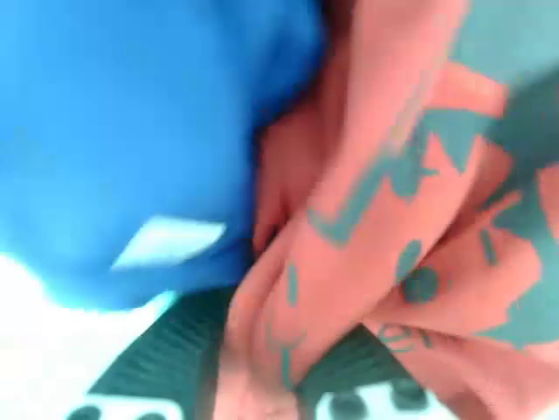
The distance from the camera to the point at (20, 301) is 16.3 cm.
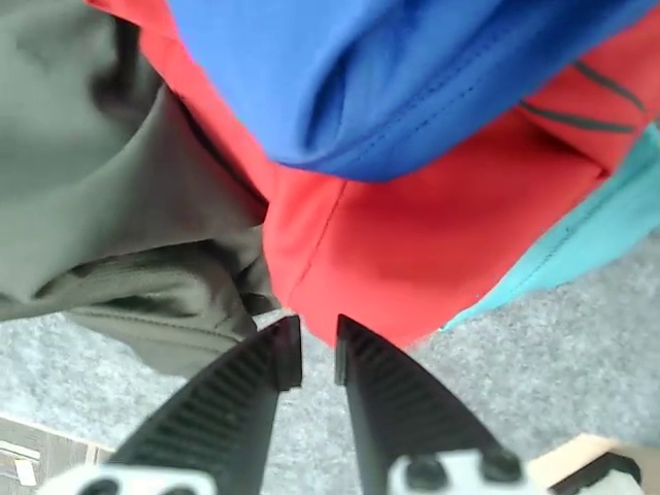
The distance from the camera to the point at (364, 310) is 15.5 cm.
